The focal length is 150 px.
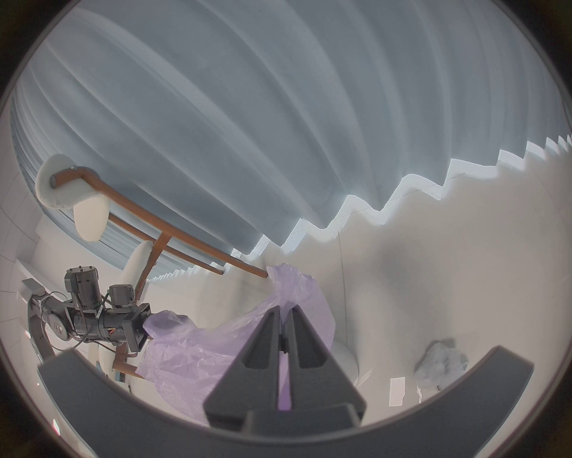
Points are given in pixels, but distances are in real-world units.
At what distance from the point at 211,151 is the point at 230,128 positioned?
0.095 m

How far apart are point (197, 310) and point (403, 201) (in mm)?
1115

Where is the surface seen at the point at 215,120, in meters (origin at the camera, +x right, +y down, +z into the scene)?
(-0.154, -0.241, 0.279)

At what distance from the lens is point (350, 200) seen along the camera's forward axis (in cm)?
52.2

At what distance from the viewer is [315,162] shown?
0.377 metres

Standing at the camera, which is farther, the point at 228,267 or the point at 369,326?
the point at 228,267

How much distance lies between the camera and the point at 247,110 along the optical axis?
261 millimetres

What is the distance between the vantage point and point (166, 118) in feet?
0.838

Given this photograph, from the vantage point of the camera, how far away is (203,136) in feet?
1.043

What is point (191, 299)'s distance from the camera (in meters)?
0.876

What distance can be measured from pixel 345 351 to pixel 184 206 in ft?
2.104

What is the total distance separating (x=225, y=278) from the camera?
2.486ft

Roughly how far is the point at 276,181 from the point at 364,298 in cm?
37.9

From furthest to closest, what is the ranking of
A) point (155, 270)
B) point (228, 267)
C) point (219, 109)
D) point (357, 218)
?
point (155, 270)
point (228, 267)
point (357, 218)
point (219, 109)

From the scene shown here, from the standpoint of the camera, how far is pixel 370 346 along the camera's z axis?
28.1cm

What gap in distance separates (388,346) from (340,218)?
39.8 cm

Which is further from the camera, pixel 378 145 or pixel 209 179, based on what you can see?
pixel 209 179

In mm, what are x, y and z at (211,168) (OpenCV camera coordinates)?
(-196, -162, 370)

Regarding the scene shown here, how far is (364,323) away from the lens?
318mm

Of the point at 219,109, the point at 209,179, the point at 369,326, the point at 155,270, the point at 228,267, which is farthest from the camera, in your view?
the point at 155,270

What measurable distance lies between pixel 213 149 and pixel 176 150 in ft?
0.312

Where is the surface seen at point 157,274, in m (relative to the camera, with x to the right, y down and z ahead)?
(-1.648, 0.575, 1.600)

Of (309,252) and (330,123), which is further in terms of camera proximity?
(309,252)
